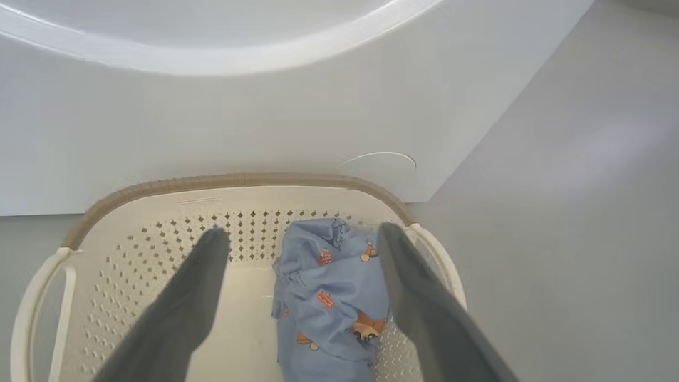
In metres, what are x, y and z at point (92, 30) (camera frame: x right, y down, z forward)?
(-0.166, -0.109, 0.223)

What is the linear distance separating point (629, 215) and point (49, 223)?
34.44 inches

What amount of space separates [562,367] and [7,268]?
65.1 centimetres

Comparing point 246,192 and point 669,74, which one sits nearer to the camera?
point 246,192

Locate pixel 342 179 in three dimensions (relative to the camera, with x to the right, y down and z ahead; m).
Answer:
(0.003, -0.009, 0.335)

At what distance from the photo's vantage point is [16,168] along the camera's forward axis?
0.290 metres

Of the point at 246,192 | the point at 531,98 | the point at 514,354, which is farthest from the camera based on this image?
the point at 531,98

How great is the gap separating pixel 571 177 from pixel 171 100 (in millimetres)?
663

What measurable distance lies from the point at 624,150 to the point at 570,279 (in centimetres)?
38.9

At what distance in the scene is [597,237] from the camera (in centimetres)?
57.6

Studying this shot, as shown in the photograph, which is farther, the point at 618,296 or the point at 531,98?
the point at 531,98

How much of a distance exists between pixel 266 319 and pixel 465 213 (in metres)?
0.332

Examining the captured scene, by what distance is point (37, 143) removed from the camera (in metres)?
0.272

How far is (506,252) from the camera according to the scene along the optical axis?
51.6 cm

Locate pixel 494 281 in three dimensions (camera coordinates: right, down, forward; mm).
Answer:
(210, 123, 483)

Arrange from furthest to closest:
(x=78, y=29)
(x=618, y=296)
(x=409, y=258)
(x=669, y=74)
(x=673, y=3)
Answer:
(x=673, y=3) > (x=669, y=74) > (x=618, y=296) > (x=78, y=29) > (x=409, y=258)

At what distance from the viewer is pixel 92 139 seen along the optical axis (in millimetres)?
281

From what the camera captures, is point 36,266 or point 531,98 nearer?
point 36,266

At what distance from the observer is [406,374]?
309 mm

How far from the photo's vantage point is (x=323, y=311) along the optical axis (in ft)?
1.041

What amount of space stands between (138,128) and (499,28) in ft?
0.978

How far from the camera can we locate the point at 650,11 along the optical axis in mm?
1270

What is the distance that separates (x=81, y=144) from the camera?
28.3cm
